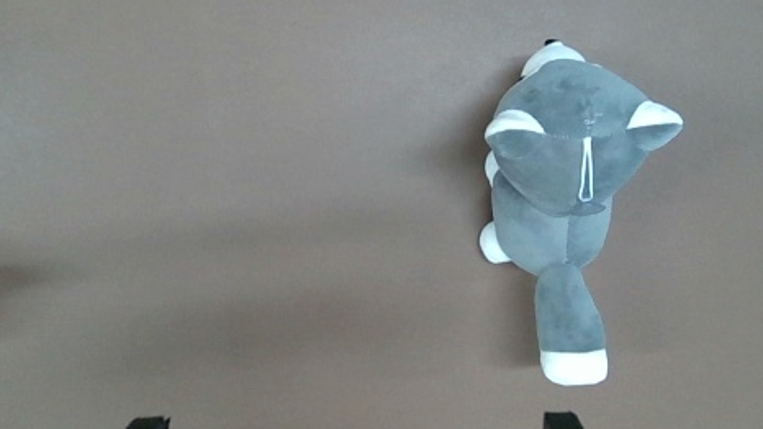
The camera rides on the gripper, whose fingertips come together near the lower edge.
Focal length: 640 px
### In which lateral direction, left or right, does the grey husky plush at (575,182) sit relative to the gripper?
Right

### What is the projected distance from the fingertips to the grey husky plush at (575,182) along the approach direction? Say it as you would aloud.
Three hundred one millimetres

